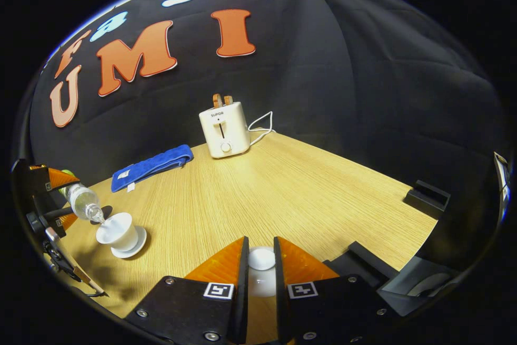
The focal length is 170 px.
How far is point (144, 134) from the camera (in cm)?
61.9
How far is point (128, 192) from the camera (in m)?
0.419
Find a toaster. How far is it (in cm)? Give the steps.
Location: (224, 128)
Edge pixels: (203, 131), (245, 119)
Size in the image = √((245 − 203)² + (131 − 119)²) = 44 px
Actual size ≈ 13.9 cm
Depth = focal length × actual size ÷ size in the image = 170 × 13.9 ÷ 44 = 53.7 cm
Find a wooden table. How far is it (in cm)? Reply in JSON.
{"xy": [290, 192], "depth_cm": 28.8}
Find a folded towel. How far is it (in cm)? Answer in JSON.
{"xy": [152, 167], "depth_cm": 53.1}
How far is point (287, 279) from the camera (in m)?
0.077
